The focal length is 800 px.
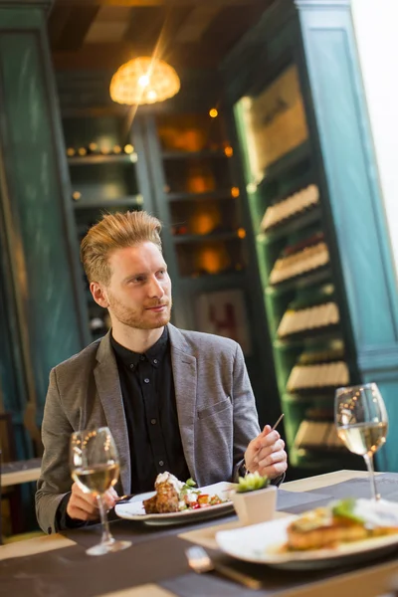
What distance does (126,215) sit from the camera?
222 cm

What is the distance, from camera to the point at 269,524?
1224 mm

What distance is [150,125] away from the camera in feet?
21.6

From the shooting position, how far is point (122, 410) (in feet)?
6.77

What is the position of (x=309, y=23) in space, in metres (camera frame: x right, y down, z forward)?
(0.77, -1.90, 5.51)

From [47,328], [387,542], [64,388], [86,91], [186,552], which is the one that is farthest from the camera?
[86,91]

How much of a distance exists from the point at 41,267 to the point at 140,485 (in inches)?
133

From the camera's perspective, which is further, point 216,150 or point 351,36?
point 216,150

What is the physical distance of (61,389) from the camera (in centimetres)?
211

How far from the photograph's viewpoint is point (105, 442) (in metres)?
1.37

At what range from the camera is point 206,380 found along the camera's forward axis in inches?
85.1

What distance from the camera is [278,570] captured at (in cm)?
108

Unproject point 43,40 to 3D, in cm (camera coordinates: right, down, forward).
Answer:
(-106, -175, 541)

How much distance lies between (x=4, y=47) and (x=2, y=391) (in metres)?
2.48

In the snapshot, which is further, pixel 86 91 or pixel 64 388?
pixel 86 91

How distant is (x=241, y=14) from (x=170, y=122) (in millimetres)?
1058

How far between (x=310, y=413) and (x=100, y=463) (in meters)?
4.88

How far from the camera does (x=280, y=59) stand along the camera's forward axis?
591 centimetres

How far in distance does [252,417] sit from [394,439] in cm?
332

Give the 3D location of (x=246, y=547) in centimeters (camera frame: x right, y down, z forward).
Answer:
(7, 36, 114)

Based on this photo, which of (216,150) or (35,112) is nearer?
(35,112)

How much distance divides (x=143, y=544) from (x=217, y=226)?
552 centimetres

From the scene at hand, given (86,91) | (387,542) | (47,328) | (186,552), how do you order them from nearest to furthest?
(387,542)
(186,552)
(47,328)
(86,91)
